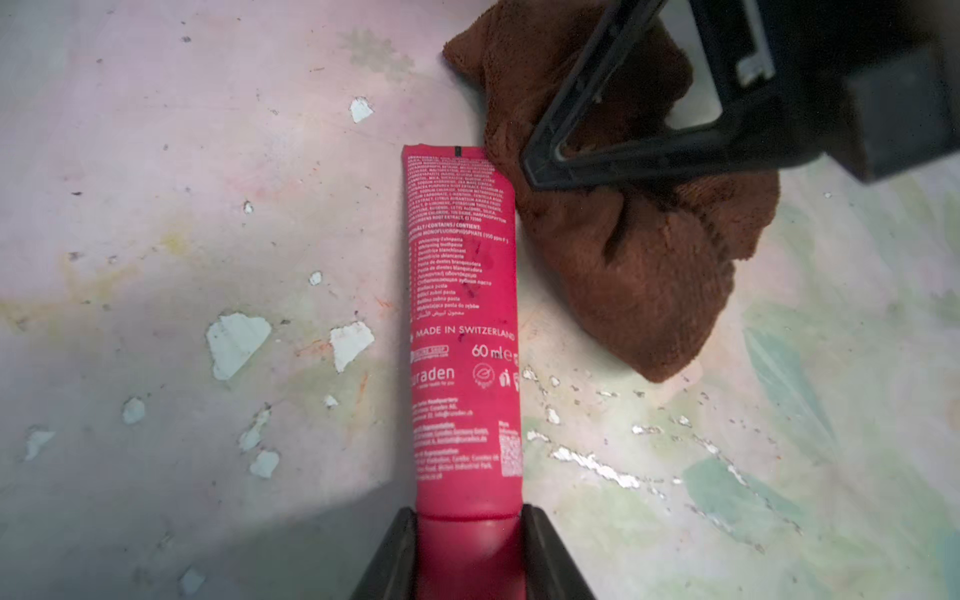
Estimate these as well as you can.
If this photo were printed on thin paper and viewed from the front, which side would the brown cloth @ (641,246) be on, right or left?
Right.
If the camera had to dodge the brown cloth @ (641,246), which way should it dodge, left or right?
Left.
